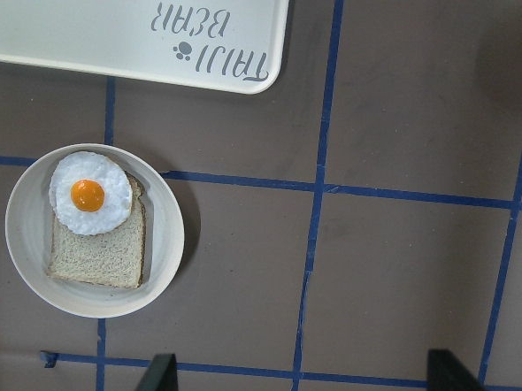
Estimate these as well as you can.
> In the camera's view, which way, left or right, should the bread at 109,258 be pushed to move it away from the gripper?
left
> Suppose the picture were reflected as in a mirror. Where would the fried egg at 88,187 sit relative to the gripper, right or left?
right
